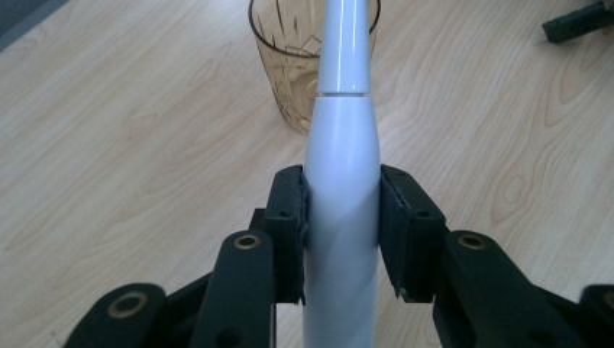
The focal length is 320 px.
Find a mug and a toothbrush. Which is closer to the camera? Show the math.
Mug: at (293, 73), depth ≈ 18.5 cm
Toothbrush: at (342, 180), depth ≈ 9.1 cm
Compare the depths: 9.1 < 18.5
Closer to the camera: toothbrush
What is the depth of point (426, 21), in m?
0.299
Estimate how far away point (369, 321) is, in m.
0.109
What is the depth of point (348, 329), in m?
0.104
